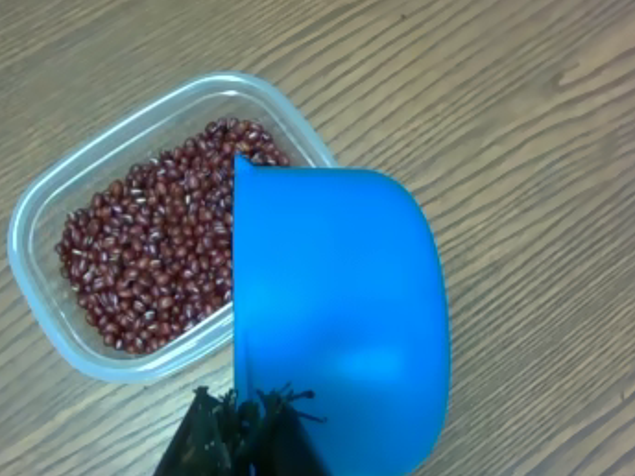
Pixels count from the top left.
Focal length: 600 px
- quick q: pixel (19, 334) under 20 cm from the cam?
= No.
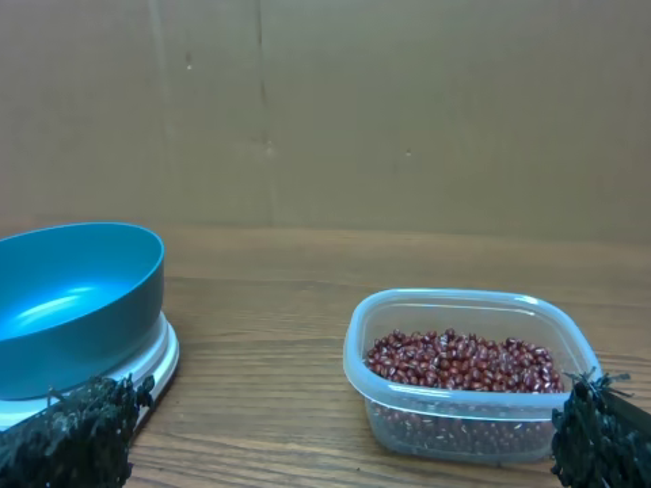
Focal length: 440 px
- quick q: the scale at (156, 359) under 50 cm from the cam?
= Yes.
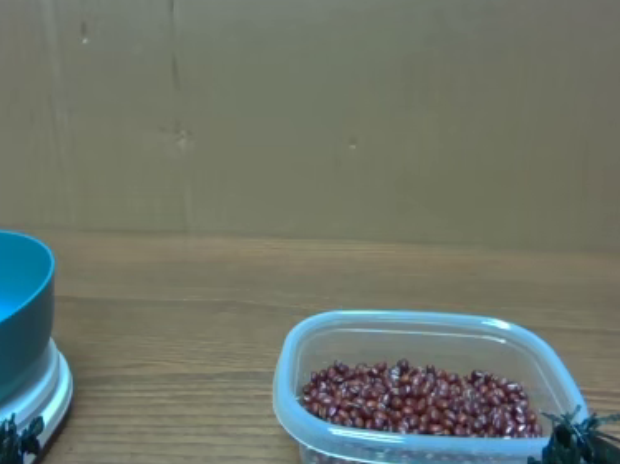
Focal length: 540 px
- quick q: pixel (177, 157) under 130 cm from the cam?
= Yes.
